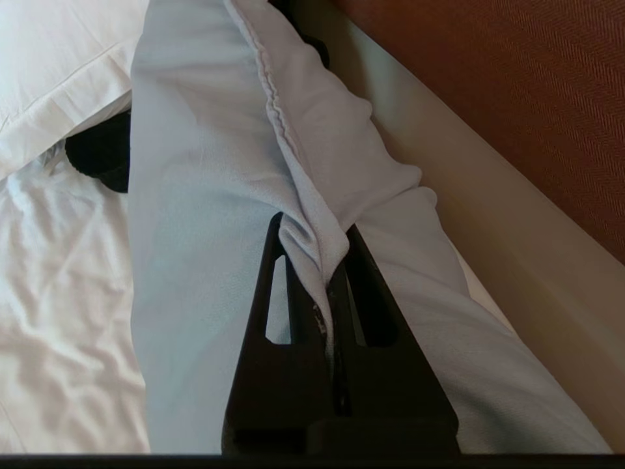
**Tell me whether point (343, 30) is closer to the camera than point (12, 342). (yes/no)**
No

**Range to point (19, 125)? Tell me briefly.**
Looks like 18.9 inches.

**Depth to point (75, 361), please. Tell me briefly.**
Estimated at 18.2 inches.

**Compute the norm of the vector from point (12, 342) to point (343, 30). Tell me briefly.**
Roughly 24.9 inches.

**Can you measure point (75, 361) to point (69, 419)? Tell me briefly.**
About 2.5 inches apart.

